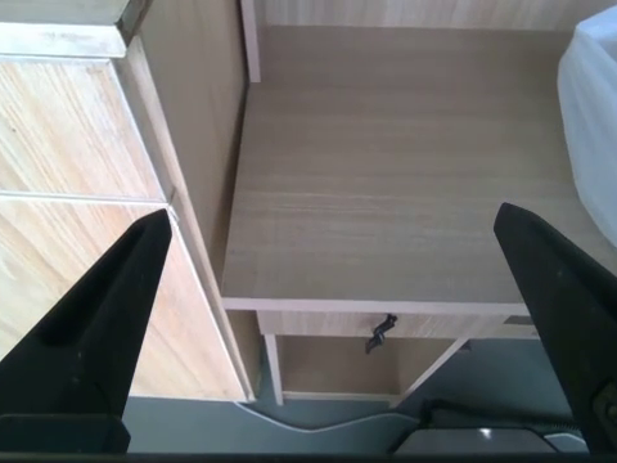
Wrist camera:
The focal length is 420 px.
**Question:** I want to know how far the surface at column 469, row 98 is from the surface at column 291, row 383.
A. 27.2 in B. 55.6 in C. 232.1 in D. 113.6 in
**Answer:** A. 27.2 in

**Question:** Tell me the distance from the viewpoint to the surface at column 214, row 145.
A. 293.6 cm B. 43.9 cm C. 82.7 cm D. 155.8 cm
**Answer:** B. 43.9 cm

